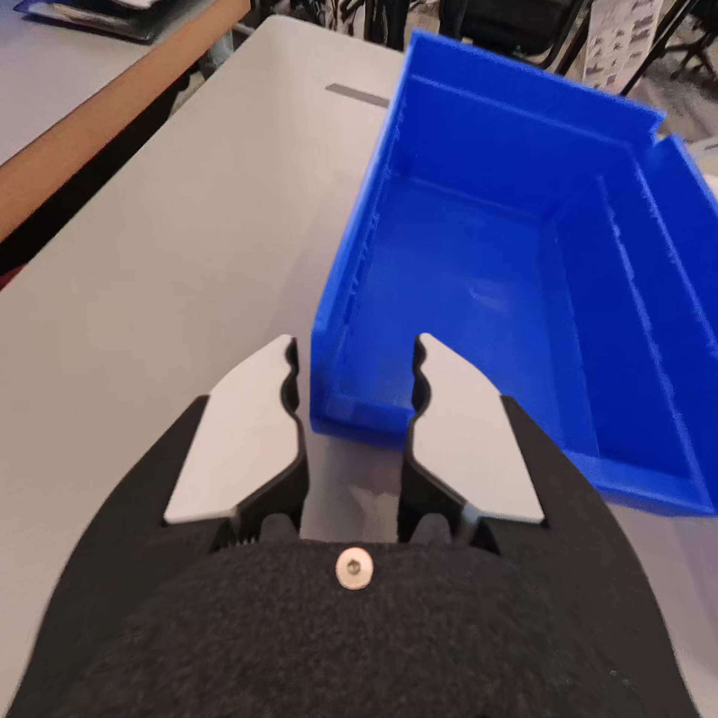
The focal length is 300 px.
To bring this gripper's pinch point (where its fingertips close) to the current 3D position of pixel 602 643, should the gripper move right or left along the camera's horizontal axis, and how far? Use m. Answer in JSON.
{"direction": "right", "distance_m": 0.037}

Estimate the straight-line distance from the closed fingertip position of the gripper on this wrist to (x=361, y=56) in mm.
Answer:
514

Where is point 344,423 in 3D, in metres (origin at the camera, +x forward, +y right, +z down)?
(0.138, -0.006, 0.029)

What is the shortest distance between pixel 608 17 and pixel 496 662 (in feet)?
8.55

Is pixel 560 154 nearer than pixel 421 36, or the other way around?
pixel 421 36

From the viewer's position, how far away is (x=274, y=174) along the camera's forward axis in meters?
0.28

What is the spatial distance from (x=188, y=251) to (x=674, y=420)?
0.33 m

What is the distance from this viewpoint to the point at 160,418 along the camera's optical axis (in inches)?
6.77

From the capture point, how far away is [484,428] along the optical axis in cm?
8.0

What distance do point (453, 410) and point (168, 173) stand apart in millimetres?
314

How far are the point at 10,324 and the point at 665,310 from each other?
404 mm

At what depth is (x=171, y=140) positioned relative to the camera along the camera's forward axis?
281mm

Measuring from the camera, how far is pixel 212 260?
0.746ft

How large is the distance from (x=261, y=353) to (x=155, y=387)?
0.365 feet

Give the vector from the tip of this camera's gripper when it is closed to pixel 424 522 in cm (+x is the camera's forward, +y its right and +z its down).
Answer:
(-8.4, 1.4, 4.2)

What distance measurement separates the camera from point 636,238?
0.738ft

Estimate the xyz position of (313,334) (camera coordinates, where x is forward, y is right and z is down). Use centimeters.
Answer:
(10.0, -1.5, -0.8)

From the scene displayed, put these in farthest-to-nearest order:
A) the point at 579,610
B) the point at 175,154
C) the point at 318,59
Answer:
1. the point at 318,59
2. the point at 175,154
3. the point at 579,610

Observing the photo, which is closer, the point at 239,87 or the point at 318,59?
the point at 239,87

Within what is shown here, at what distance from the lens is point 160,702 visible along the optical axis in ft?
0.12

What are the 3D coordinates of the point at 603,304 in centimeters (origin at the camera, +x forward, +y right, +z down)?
(23.4, 19.0, -4.2)

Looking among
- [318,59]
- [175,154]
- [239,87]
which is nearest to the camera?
[175,154]

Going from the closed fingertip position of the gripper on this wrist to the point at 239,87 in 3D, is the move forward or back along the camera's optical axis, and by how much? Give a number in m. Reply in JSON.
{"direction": "forward", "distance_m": 0.198}

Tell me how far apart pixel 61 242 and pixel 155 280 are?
7.1 cm

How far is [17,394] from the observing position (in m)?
0.17

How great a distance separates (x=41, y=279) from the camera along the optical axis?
0.20 meters

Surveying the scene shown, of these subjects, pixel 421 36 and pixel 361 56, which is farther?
pixel 361 56
